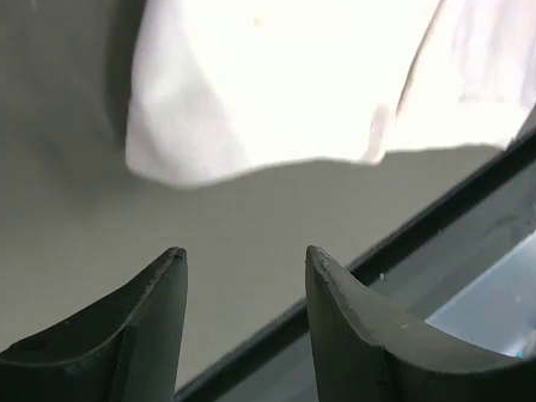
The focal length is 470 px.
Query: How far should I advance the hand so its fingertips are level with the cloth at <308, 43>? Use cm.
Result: 6.6
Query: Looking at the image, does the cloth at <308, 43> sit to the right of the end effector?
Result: Yes
